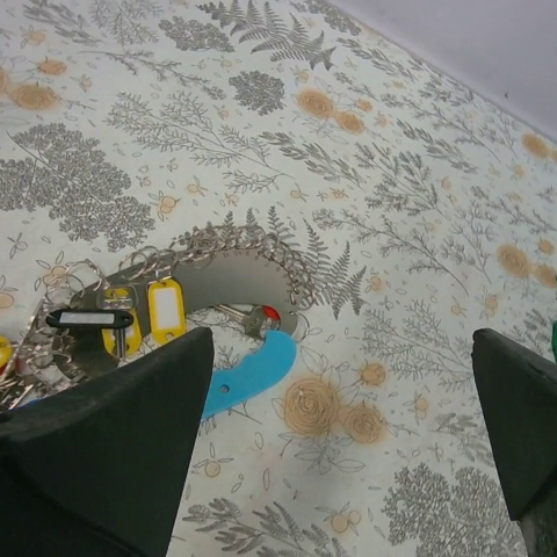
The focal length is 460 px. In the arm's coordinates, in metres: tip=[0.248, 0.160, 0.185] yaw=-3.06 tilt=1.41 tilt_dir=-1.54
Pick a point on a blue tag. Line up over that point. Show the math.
Blue tag: at (263, 368)
Spot straight below the gripper: (258, 443)
Error right in the image ≈ -0.001 m
Error up in the image ≈ 0.050 m
Image right, in the arm's axes = (cos(yaw), sin(yaw)) = (cos(-3.06), sin(-3.06)) = (-0.997, -0.082)
Image up, in the arm's axes = (-sin(yaw), cos(yaw)) = (0.082, -0.997)
Move = error right * image right + error up * image up = -0.001 * (-0.997, -0.082) + 0.050 * (0.082, -0.997) = (0.005, -0.050) m
Goal = tip + move = (0.248, 0.160) + (0.005, -0.050) = (0.253, 0.110) m
Length of the move = sqrt(0.005^2 + (-0.050)^2) = 0.050 m
Lined up already (within 0.02 m)? 0.050 >= 0.02, so no
